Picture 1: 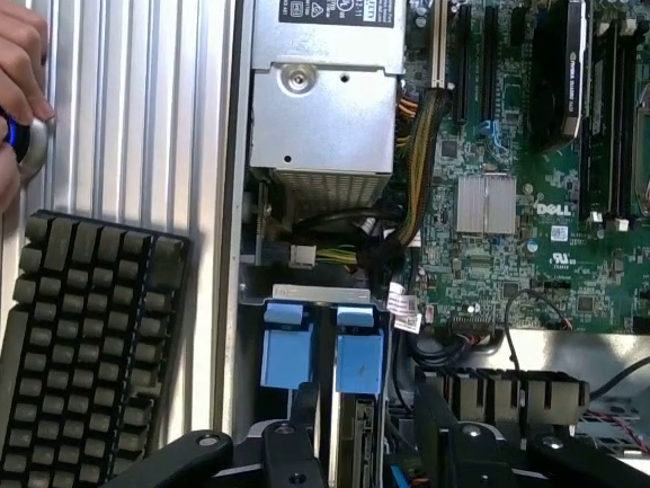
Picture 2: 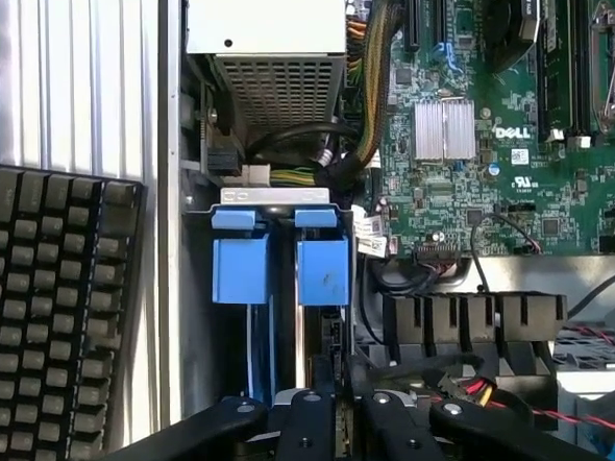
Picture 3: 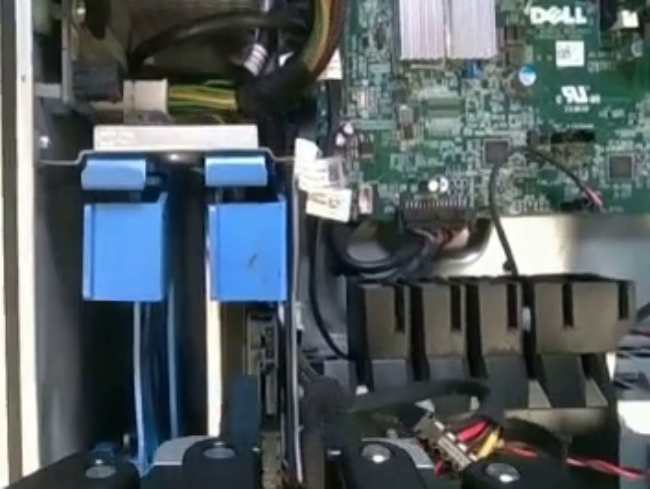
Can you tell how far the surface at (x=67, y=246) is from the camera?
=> 20.9 cm
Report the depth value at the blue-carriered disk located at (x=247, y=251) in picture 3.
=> 19.7 cm
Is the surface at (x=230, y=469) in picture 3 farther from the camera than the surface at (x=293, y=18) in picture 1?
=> no
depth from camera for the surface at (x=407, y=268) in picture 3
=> 32.9 cm
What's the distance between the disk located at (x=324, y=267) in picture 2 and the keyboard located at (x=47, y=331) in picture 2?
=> 23.4 cm
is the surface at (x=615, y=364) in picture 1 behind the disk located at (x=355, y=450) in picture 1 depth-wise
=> yes
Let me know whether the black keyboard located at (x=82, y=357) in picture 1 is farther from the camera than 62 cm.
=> no
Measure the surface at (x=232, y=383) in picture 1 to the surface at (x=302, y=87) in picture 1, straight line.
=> 13.2 cm
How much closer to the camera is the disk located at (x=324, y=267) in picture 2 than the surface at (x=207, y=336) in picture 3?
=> 4.5 cm
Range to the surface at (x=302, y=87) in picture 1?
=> 19.7 cm
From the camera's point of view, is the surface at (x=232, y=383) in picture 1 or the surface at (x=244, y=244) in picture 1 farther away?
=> the surface at (x=244, y=244) in picture 1
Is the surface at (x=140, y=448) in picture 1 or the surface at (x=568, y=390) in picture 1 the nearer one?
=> the surface at (x=568, y=390) in picture 1
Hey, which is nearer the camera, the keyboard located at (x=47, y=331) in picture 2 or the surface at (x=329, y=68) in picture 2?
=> the surface at (x=329, y=68) in picture 2
